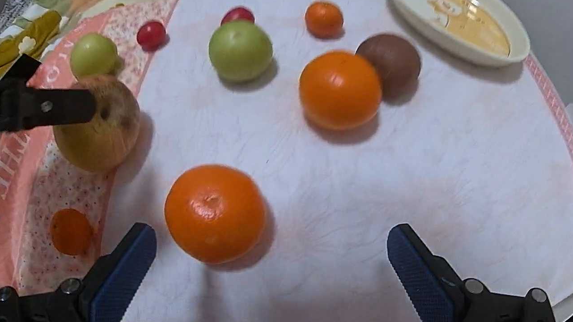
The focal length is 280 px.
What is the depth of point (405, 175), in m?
0.177
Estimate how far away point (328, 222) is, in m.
0.168
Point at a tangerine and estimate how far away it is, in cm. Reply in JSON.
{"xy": [215, 211], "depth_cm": 13.6}
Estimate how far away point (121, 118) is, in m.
0.176
